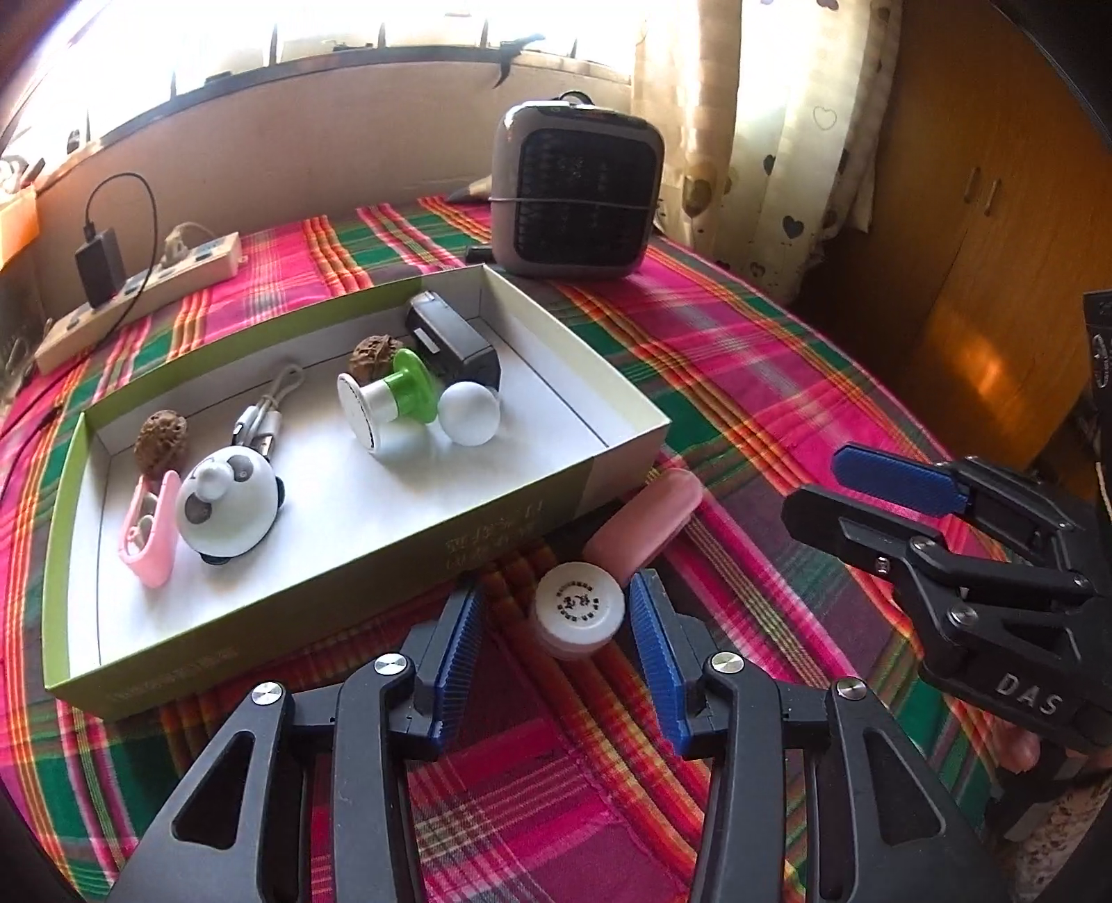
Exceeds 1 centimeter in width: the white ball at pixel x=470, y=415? Yes.
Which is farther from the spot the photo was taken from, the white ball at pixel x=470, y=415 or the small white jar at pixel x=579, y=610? I think the white ball.
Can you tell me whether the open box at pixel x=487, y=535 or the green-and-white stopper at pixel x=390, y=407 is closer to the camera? That would be the open box.
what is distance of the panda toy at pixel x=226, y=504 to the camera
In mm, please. 118 millimeters.
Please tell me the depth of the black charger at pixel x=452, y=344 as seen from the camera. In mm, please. The black charger at pixel x=452, y=344 sits about 177 millimeters away.
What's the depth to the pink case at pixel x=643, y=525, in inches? The depth is 5.3 inches.
